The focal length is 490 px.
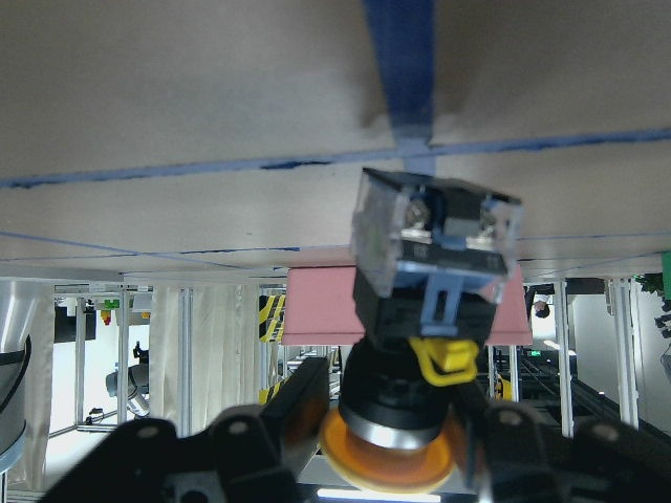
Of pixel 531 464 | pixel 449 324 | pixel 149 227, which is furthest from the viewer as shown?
pixel 149 227

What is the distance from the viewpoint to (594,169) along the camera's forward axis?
162 mm

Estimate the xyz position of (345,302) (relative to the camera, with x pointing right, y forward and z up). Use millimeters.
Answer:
(2, 632, -68)

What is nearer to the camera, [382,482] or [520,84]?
[520,84]

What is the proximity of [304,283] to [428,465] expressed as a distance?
52.7 centimetres

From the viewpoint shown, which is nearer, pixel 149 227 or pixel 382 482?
pixel 382 482

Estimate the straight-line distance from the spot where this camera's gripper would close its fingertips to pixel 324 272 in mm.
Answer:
485

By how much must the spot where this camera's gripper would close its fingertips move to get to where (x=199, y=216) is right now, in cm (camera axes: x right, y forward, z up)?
(-8.2, 8.0, 5.5)

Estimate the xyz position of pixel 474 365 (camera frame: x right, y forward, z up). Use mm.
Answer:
(31, 115, -27)

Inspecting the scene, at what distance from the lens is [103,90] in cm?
9.7

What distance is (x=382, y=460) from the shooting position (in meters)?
0.123

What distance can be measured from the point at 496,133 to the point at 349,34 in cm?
6.1

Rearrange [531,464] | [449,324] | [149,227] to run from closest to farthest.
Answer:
[531,464]
[449,324]
[149,227]

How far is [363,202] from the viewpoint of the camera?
126 mm

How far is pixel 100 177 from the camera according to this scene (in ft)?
0.534

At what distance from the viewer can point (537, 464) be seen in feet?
0.283

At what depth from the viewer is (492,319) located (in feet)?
0.367

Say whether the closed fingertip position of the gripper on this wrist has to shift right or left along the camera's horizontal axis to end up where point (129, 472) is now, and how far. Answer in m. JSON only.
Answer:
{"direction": "left", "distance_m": 0.051}

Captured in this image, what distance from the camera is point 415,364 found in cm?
11.8

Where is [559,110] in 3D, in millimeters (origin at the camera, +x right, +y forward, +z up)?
(48, 110, 31)

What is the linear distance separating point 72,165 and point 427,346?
117mm

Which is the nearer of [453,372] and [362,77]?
[362,77]

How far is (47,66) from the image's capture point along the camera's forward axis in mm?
87

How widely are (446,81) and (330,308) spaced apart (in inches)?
21.67

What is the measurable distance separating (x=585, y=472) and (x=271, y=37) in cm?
10.1

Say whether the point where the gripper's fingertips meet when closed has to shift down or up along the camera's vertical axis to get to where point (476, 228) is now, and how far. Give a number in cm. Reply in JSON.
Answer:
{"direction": "up", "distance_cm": 4.3}

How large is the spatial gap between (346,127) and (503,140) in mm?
44
